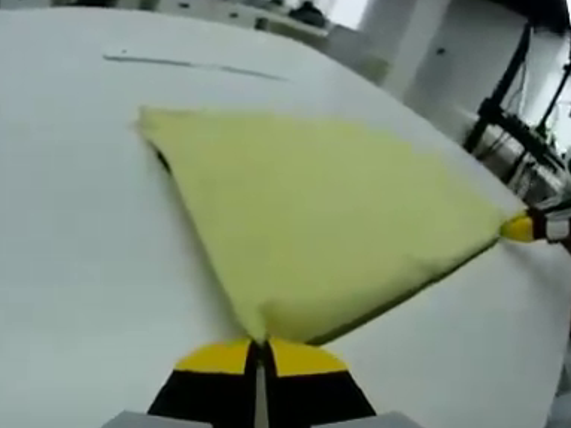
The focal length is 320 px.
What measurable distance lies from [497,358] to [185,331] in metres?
0.207

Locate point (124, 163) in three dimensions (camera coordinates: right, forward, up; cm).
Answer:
(-10.6, 18.8, 3.3)

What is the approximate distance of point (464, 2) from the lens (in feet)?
11.787

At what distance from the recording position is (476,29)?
3586 millimetres

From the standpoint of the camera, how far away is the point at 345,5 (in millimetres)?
4443

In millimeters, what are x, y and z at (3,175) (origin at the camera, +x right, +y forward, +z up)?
(-170, 135, 23)

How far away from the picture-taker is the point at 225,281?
5.53 inches

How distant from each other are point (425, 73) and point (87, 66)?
525.2 centimetres

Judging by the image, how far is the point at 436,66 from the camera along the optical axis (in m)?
4.240

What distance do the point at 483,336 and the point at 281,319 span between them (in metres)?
0.161

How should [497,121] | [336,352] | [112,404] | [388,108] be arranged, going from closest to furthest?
[112,404]
[336,352]
[388,108]
[497,121]

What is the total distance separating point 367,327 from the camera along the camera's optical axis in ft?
0.515

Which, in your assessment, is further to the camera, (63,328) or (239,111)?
(239,111)

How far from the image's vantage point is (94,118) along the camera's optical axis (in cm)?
21.5

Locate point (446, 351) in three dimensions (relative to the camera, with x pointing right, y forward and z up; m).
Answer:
(0.100, 0.162, -0.083)

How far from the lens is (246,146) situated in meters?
0.244

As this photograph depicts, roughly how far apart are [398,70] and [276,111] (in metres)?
4.359

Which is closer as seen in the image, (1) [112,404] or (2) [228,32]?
(1) [112,404]

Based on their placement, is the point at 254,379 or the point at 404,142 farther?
the point at 404,142

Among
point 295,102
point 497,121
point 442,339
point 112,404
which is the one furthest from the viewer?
point 497,121

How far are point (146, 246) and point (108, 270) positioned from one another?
0.025 meters

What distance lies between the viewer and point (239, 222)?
0.563 feet

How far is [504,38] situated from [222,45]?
487.6 centimetres
